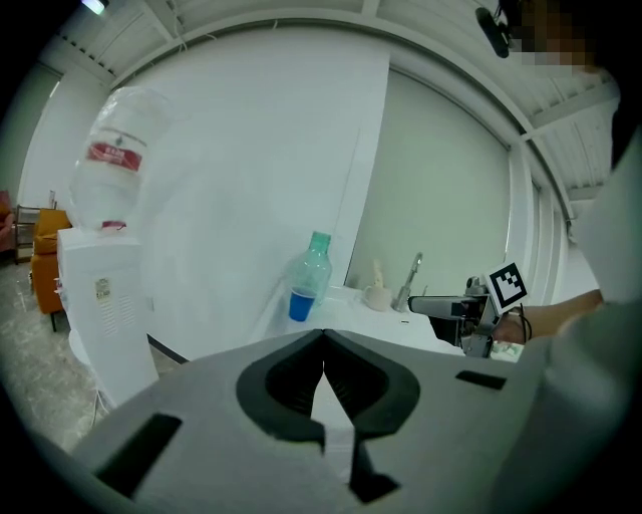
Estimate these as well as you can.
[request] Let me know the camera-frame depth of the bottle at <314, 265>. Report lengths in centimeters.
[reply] About 47.5 cm.
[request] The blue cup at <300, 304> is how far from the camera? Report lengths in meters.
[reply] About 0.377 m.
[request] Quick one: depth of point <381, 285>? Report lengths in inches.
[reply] About 22.5 in.
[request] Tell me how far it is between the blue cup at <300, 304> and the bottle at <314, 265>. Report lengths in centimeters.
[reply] About 14.1 cm.
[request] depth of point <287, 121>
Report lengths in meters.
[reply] About 0.560 m.
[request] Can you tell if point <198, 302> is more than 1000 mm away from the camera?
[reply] No.
